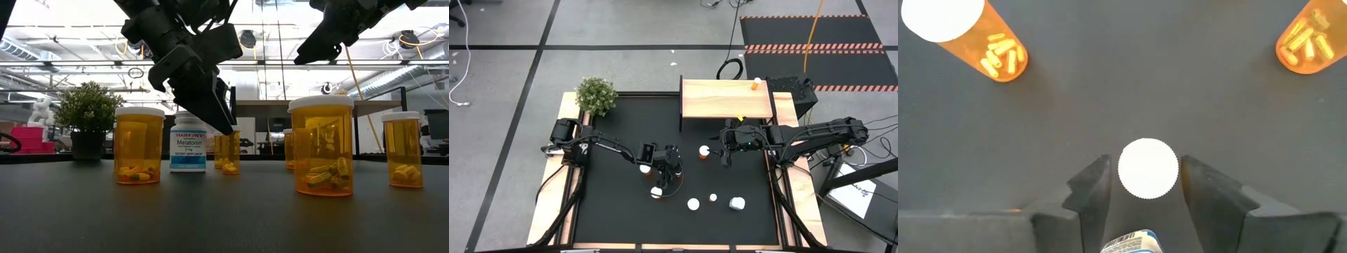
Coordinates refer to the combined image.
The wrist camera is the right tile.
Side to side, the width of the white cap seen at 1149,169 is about 1.1 in.
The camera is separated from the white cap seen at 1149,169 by 4.0 in.
